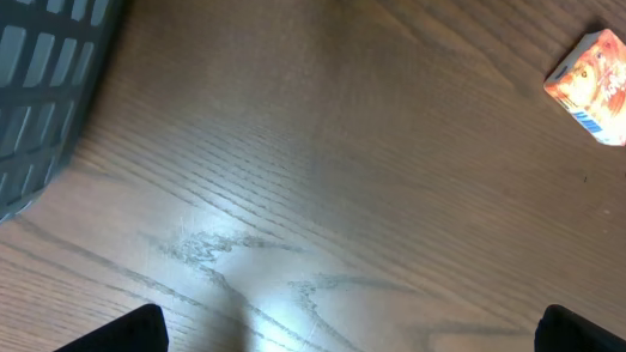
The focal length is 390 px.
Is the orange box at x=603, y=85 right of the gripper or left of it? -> Right.
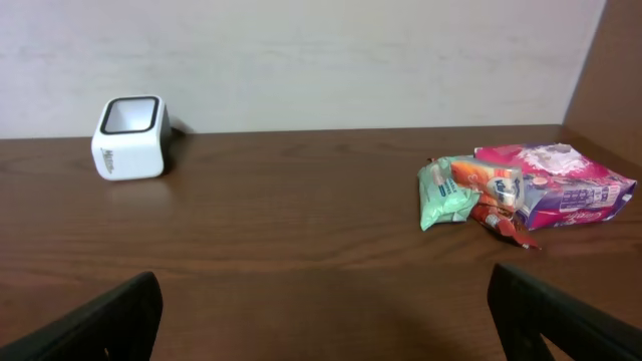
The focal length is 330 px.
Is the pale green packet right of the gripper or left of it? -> Right.
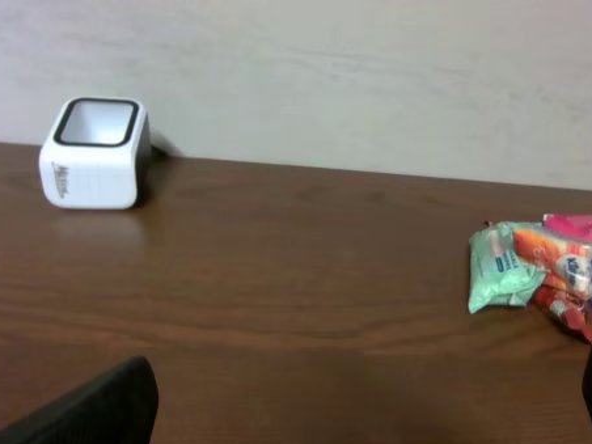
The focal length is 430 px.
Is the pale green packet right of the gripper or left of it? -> Right.
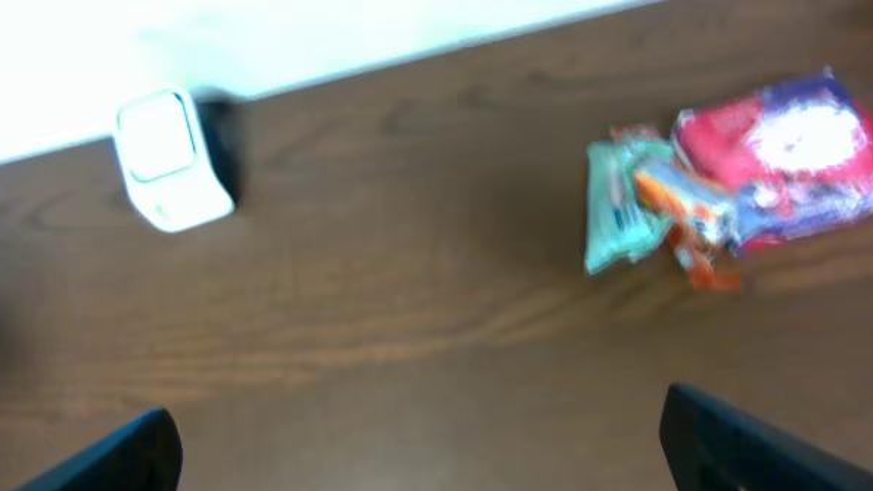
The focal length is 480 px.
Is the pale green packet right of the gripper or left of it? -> Right.
